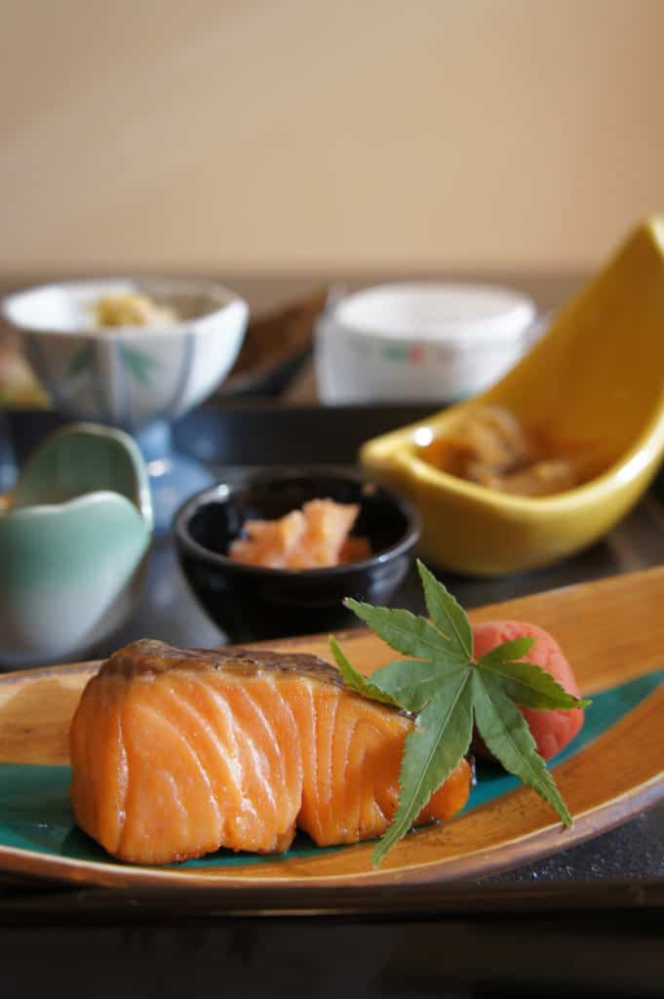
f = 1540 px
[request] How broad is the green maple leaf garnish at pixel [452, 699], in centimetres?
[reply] The green maple leaf garnish at pixel [452, 699]: about 6.1 centimetres.
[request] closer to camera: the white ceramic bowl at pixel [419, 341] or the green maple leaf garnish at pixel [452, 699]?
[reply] The green maple leaf garnish, it seems.
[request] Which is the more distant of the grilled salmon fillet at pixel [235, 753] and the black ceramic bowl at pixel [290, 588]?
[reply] Looks like the black ceramic bowl.
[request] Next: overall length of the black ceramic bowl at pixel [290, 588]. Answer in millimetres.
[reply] That's around 63 millimetres.
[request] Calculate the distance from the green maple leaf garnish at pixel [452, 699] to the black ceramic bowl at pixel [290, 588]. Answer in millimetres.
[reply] About 69 millimetres.
